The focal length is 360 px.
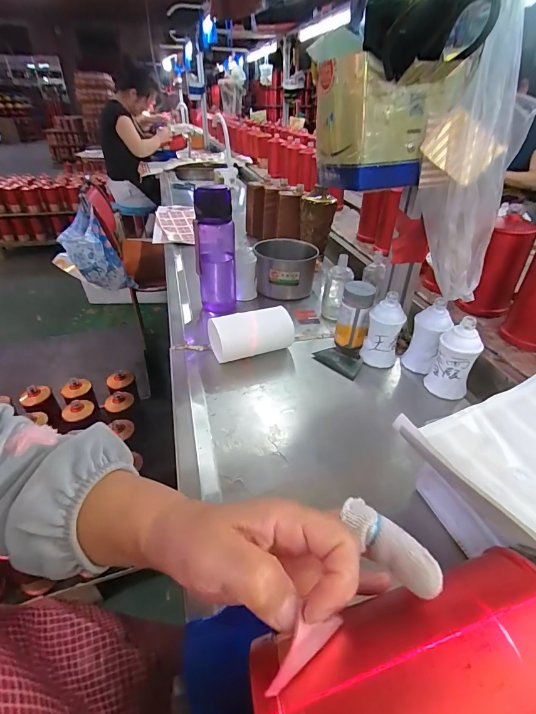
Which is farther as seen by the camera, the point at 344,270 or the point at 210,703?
the point at 344,270

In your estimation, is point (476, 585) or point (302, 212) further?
point (302, 212)

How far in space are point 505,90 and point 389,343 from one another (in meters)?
0.329

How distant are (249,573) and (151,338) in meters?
1.856

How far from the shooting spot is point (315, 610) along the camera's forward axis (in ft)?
0.543

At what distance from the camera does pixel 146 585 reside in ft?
3.167

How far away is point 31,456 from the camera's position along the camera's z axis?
0.261 metres

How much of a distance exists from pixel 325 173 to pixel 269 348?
0.909ft

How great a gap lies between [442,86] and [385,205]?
23.15 inches

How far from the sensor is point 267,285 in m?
0.771

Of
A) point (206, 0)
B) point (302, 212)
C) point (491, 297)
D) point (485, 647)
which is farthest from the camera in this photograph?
point (206, 0)

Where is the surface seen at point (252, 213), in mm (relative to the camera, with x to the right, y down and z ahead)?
(-44, -426, 1065)

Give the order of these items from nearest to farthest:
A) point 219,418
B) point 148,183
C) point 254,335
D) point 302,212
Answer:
point 219,418 < point 254,335 < point 302,212 < point 148,183

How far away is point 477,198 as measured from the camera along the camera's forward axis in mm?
428

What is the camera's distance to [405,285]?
0.605 meters

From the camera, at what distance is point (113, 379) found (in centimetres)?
117.6

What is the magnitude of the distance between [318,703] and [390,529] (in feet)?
0.277

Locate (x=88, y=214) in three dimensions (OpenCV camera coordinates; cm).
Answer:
(-63.5, -50.4, 127.9)

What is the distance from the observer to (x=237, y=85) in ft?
5.287

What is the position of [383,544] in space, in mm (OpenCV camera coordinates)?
(63, 102, 195)

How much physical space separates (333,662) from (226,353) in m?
0.441

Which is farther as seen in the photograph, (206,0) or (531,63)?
(206,0)

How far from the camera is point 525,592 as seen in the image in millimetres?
183
